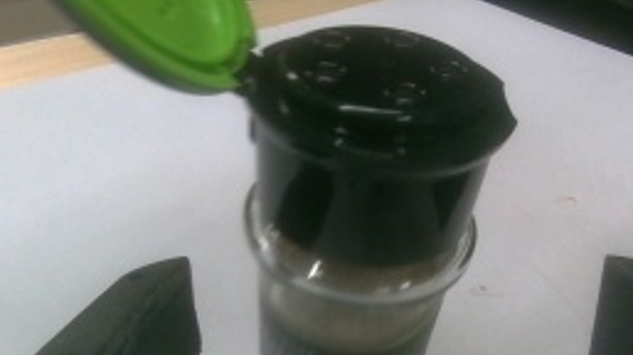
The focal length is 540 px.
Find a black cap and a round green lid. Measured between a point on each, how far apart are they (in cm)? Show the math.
Black cap: pixel (383, 119), depth ≈ 7.0 cm
Round green lid: pixel (158, 6), depth ≈ 7.4 cm
Difference across the image ≈ 3.5 cm
Depth difference = 7.4 − 7.0 = 0.4 cm
Straight-line distance = √(difference across the image² + depth difference²) = √(3.5² + 0.4²) = 3.5 cm
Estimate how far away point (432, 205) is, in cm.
7.9
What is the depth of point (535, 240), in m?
0.227
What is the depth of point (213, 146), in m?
0.253
